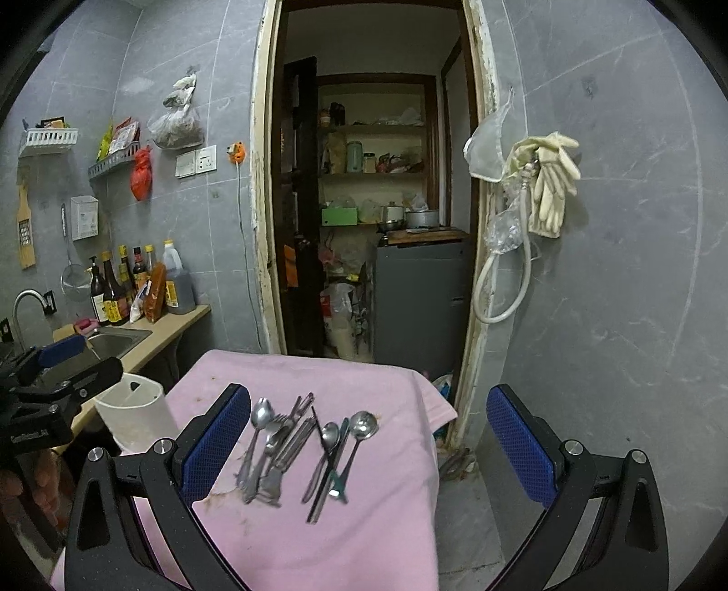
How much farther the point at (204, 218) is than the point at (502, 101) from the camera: 16 centimetres.
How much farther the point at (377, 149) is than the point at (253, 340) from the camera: 95 centimetres.
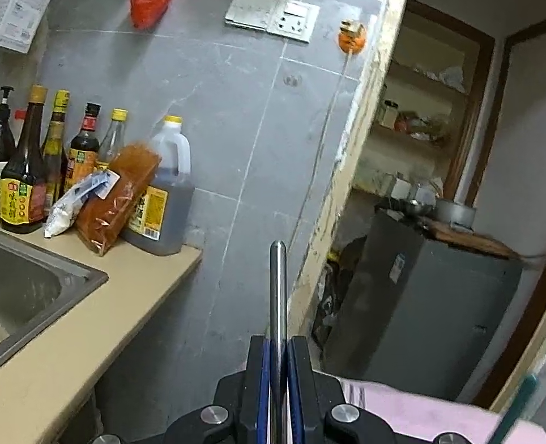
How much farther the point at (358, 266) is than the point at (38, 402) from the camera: 132 centimetres.
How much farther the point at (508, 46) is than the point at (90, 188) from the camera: 93 centimetres.
